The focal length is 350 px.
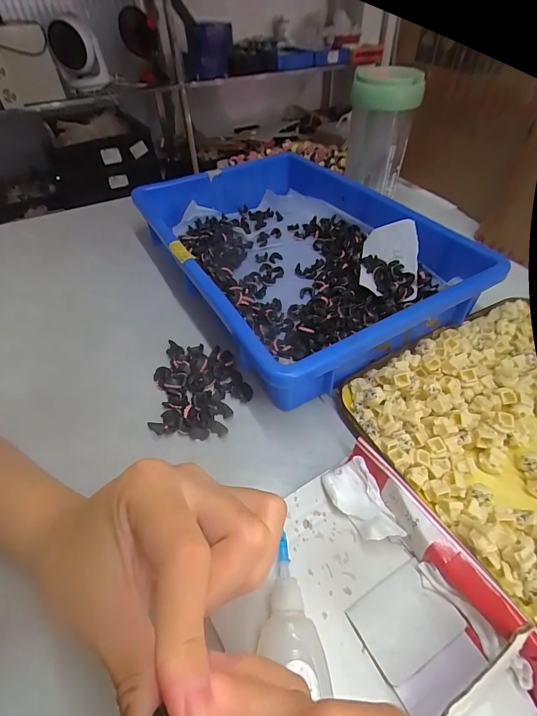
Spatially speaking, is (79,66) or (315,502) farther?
(79,66)

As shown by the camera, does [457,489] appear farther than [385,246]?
No

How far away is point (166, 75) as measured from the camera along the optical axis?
1.989 m

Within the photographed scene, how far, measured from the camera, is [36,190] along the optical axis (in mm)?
1914

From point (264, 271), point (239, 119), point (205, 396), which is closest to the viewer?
point (205, 396)

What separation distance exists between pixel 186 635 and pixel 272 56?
7.946 feet

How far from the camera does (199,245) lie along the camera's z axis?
17.07 inches

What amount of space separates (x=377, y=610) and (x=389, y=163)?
1.537 ft

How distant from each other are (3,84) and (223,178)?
1.686 m

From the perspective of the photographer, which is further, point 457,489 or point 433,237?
point 433,237

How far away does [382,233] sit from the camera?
0.377 metres

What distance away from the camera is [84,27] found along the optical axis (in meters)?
1.725

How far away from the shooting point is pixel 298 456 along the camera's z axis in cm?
25.7

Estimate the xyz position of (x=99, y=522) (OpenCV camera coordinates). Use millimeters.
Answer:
(-66, 65, 136)

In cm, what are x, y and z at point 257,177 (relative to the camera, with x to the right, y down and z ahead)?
(-1.6, -26.2, 50.6)

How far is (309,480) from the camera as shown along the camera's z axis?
9.60 inches

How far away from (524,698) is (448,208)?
1.750 ft

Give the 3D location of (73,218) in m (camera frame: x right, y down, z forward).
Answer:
(-0.292, -0.209, 0.520)

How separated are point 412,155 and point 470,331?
0.344 m

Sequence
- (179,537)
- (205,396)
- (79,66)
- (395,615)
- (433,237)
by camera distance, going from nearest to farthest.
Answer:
(179,537) → (395,615) → (205,396) → (433,237) → (79,66)

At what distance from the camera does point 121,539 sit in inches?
5.10

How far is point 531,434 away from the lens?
24.8 centimetres

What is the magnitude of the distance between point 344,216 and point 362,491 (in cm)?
34.1
